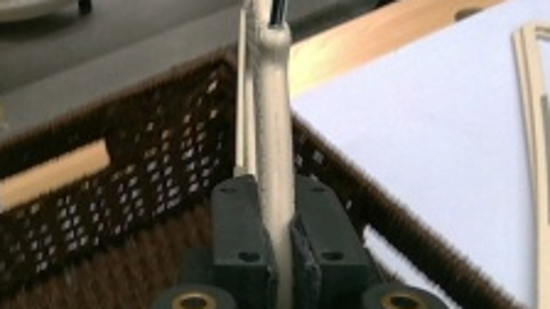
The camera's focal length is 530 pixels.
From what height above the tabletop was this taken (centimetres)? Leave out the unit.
31.1
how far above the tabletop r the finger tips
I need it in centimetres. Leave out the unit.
22.3
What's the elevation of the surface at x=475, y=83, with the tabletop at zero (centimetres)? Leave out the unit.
0.0
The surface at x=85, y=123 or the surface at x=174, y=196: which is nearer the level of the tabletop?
surface at x=174, y=196
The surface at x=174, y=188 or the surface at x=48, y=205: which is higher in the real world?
surface at x=48, y=205
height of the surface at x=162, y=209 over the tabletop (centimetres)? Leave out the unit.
1.9
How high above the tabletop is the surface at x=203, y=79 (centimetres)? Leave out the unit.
11.1
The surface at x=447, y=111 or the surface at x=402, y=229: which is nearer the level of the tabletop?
surface at x=447, y=111
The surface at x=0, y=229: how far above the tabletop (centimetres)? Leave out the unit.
6.7
